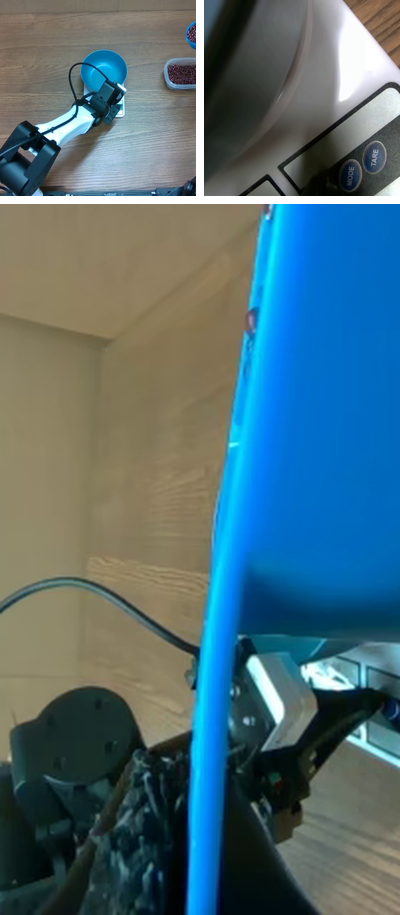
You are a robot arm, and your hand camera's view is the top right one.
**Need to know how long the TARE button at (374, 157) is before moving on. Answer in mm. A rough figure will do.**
about 15 millimeters

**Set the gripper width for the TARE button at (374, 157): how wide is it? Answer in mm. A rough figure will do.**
about 11 millimeters

